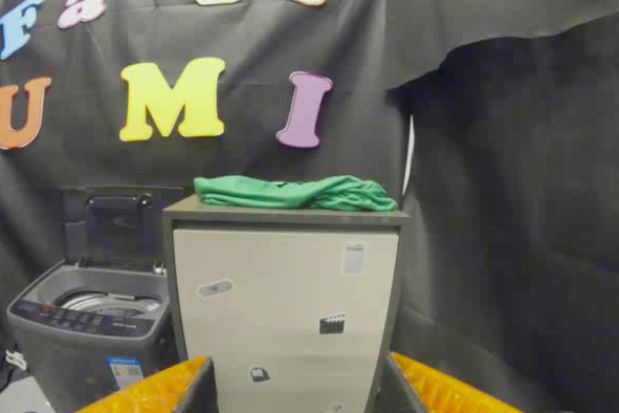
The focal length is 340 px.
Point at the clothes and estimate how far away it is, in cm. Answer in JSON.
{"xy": [295, 192], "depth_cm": 56.0}
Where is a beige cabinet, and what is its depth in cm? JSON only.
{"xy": [285, 341], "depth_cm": 54.5}
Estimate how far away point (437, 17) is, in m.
0.626
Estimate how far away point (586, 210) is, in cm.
42.2
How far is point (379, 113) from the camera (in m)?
1.045
